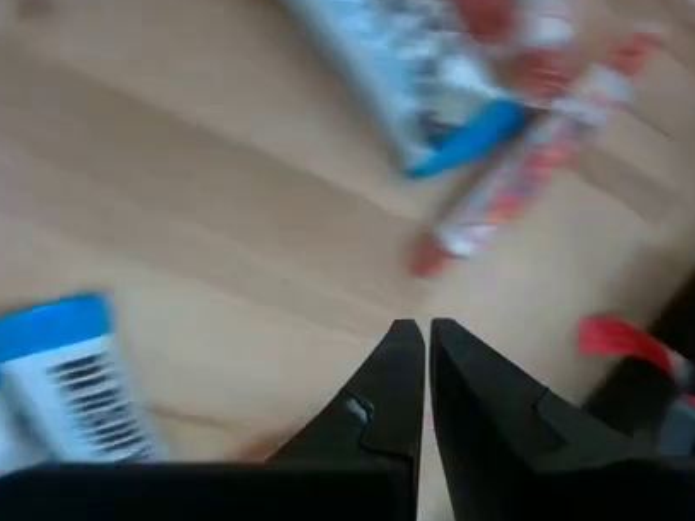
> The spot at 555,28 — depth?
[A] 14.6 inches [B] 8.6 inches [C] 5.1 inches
C
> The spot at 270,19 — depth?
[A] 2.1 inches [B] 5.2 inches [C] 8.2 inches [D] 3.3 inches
B
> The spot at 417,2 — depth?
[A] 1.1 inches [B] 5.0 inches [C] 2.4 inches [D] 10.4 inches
B
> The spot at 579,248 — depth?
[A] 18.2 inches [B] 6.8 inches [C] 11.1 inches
B
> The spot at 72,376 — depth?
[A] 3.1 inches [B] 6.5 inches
B
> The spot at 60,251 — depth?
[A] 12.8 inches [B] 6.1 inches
B
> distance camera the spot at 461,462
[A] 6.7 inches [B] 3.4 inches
B
